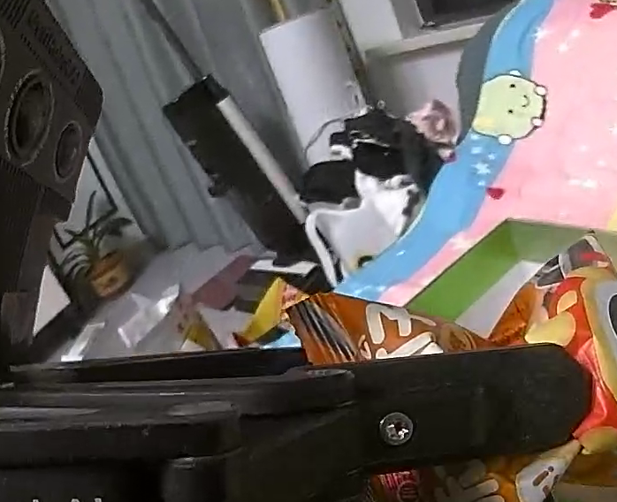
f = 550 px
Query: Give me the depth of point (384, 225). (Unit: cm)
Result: 64.7 centimetres.
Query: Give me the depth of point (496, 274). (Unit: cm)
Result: 35.4 centimetres.
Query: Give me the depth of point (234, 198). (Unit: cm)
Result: 140.1 centimetres.
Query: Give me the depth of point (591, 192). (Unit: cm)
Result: 45.6 centimetres.
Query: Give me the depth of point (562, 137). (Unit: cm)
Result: 49.2 centimetres.
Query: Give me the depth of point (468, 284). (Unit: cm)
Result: 34.1 centimetres.
